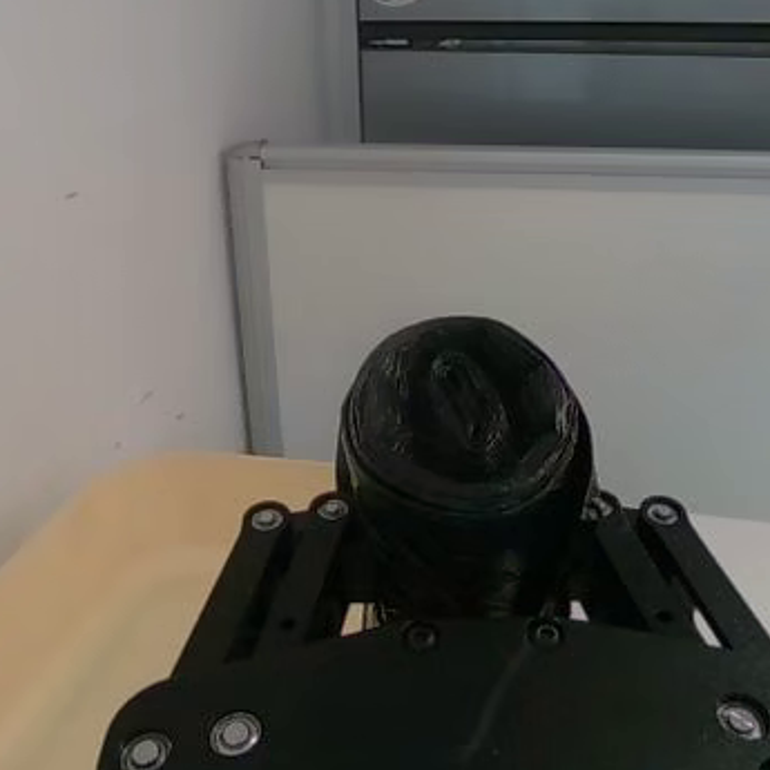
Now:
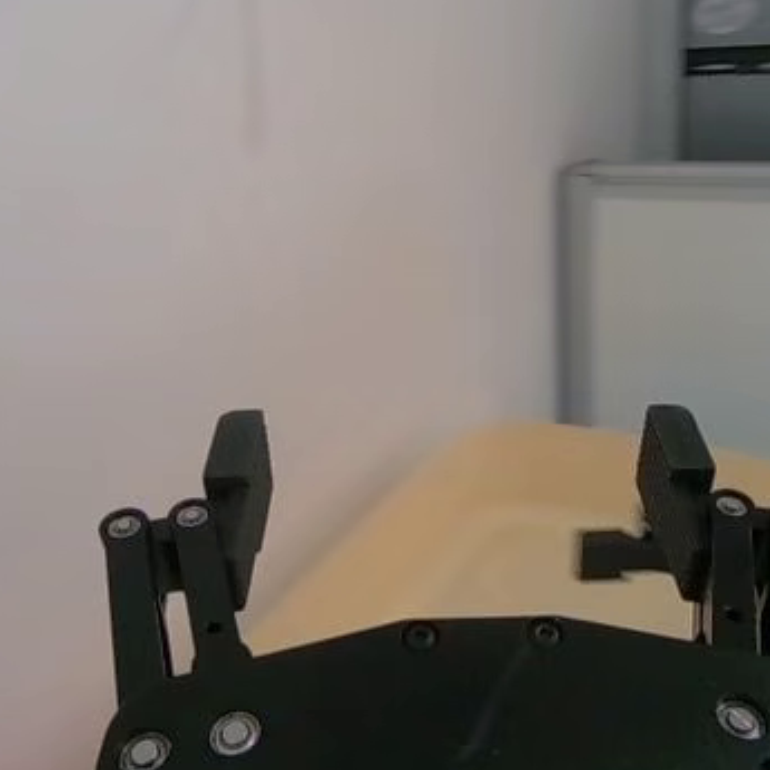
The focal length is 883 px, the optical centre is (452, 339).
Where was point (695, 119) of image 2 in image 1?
[370, 98]
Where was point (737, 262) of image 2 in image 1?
[419, 248]
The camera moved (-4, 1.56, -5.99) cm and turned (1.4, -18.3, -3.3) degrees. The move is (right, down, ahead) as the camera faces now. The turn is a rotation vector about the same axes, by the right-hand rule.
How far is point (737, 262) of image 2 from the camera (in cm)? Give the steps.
In image 1: (419, 248)
Lens distortion: small
With the camera's turn undone = (419, 248) rotated by (-1.4, 18.3, 3.3) degrees = (712, 273)
Parallax in x = 712 − 737 = -25 px
Pixels from centre = 712 − 452 = 260 px
Depth = (focal length × move right − pixels from centre × move ahead) ÷ parallax = (883 × (-4) − 260 × (-5.99)) ÷ (-25) = (-3532 − (-1557.4)) ÷ (-25) = -1974.6 ÷ (-25) = 79.0 cm
